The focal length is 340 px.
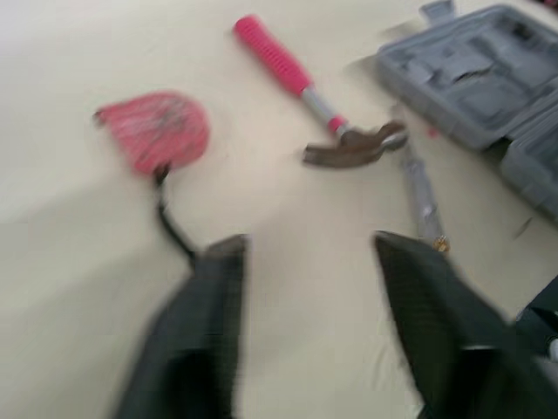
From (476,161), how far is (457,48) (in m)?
0.13

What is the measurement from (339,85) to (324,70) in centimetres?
2.2

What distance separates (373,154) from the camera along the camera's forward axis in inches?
9.04

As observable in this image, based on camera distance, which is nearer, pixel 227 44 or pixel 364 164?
pixel 364 164

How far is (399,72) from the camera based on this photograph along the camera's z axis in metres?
0.27

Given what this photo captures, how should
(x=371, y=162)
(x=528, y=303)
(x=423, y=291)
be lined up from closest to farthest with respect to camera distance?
(x=423, y=291)
(x=528, y=303)
(x=371, y=162)

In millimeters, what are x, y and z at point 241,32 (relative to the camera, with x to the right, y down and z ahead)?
(-34, -154, 303)

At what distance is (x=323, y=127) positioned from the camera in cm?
25.0

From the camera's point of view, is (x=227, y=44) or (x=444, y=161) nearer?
(x=444, y=161)

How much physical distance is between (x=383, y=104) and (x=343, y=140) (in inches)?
2.70

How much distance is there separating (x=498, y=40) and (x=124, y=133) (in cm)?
34.6

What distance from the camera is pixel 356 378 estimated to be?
15.6 centimetres

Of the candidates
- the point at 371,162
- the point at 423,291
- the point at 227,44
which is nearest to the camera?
the point at 423,291

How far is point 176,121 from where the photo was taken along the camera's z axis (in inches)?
8.59

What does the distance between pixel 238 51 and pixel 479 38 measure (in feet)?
0.75

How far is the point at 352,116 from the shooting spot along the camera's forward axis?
0.866 ft

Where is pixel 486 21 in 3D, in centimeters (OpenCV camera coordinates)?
(21.4, -19.3, 35.7)

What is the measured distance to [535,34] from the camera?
1.115 ft

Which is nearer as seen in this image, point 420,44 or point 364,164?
point 364,164

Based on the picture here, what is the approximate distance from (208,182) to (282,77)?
11.2 centimetres

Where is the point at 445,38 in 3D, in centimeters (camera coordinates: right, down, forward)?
(15.3, -15.6, 31.8)

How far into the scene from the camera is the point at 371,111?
270 millimetres

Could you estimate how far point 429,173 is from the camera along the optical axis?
9.37 inches
